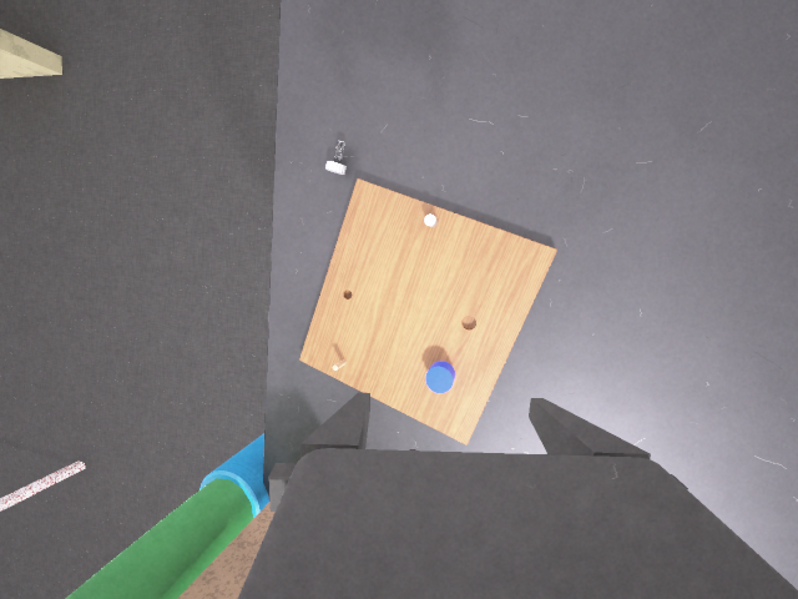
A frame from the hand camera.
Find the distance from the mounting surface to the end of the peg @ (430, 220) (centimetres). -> 1.4 centimeters
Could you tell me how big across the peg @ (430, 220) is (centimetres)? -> 1.0 centimeters
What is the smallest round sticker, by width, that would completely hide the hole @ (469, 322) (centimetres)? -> 1.3 centimeters
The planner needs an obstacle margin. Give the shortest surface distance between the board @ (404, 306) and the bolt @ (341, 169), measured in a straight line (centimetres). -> 1.6 centimeters
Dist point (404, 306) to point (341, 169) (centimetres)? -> 14.5 centimeters
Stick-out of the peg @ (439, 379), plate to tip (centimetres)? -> 1.7 centimeters
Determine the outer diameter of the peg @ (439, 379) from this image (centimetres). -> 2.5 centimeters
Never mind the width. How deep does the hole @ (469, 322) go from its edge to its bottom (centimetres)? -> 0.5 centimeters
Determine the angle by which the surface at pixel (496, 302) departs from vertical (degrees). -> 90 deg
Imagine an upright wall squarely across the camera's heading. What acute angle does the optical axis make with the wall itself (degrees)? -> 18 deg
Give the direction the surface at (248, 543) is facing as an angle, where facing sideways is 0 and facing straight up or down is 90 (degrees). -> 0 deg
